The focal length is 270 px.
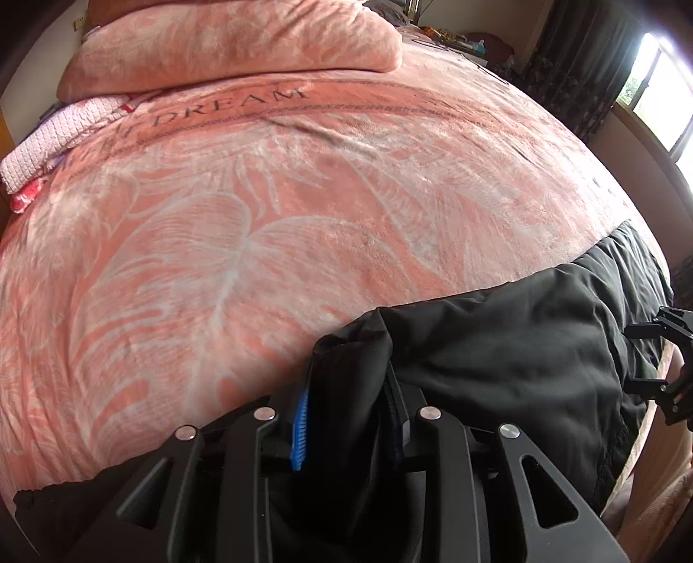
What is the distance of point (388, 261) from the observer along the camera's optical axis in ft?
0.55

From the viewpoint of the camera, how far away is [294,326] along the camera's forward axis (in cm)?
13.9

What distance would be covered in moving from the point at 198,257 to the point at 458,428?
6.39 inches

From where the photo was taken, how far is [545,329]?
127 millimetres

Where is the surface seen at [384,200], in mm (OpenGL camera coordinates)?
(29, 71, -193)

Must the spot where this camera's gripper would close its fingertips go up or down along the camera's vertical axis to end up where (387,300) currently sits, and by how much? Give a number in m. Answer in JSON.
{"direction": "up", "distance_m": 0.031}

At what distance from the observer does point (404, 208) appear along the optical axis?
19.1cm

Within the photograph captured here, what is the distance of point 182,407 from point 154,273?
87 mm

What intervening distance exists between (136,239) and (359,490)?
205 millimetres

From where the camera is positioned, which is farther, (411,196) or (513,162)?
(513,162)

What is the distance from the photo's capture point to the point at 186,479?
0.04 metres

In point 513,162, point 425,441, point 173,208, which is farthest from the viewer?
point 513,162

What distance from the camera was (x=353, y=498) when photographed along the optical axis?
74 millimetres

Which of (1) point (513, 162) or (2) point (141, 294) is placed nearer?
(2) point (141, 294)

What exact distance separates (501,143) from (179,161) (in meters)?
0.41

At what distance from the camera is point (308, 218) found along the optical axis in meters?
0.17

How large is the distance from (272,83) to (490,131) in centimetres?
33.0

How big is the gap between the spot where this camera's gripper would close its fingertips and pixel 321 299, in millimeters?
39

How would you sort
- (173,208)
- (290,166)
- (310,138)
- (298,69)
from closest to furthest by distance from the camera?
1. (173,208)
2. (290,166)
3. (310,138)
4. (298,69)

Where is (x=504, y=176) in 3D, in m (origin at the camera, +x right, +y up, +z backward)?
(0.183, 0.135, -0.246)

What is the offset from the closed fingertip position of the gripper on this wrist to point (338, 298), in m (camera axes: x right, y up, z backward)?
(-0.004, 0.032, -0.020)

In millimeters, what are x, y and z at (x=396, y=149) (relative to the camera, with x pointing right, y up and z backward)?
(49, 141, -230)

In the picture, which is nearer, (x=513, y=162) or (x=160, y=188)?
(x=160, y=188)

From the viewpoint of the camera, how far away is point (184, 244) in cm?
15.1

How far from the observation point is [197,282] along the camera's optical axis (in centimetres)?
14.1

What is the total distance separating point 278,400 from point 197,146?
0.806 ft

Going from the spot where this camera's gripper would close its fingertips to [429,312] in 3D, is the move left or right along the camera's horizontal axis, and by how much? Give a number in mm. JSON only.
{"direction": "right", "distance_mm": 43}
